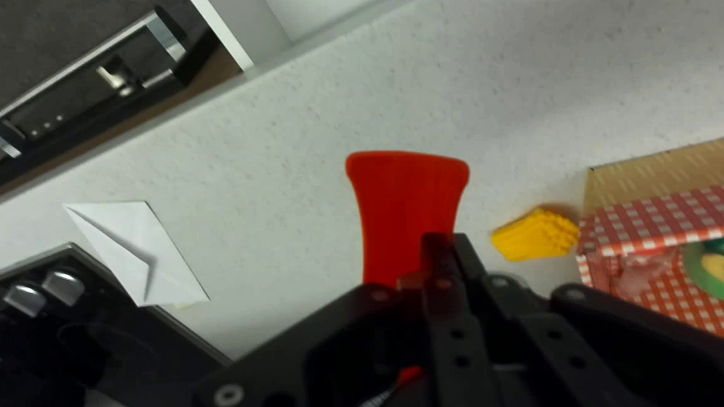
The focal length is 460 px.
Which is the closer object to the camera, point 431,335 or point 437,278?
point 431,335

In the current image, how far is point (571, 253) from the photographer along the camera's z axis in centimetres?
41.3

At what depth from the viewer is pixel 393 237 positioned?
0.549ft

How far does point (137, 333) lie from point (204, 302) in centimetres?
14.7

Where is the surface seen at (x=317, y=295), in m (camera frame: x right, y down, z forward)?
(-0.050, 0.105, 0.515)

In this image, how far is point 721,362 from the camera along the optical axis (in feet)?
0.312

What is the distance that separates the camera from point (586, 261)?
0.280 metres

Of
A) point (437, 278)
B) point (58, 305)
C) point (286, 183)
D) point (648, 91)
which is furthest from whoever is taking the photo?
point (58, 305)

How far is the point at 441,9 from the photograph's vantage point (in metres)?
0.280

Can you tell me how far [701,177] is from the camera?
291mm

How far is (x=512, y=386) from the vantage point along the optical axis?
91 millimetres

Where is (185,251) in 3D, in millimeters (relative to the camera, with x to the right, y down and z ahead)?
(-187, 50, 480)

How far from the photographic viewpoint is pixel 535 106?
0.319 metres

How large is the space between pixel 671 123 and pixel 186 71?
466 mm

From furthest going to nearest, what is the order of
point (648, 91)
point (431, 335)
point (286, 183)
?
point (286, 183)
point (648, 91)
point (431, 335)

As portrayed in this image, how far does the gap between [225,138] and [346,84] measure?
114 mm

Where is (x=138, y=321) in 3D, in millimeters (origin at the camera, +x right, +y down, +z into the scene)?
(-294, 155, 596)

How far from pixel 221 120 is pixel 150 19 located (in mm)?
384

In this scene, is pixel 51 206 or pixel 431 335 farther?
pixel 51 206

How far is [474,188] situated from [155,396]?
0.676m

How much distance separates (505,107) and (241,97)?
191 millimetres

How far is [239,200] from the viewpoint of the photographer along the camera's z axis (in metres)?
0.417

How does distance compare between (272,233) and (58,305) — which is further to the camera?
(58,305)
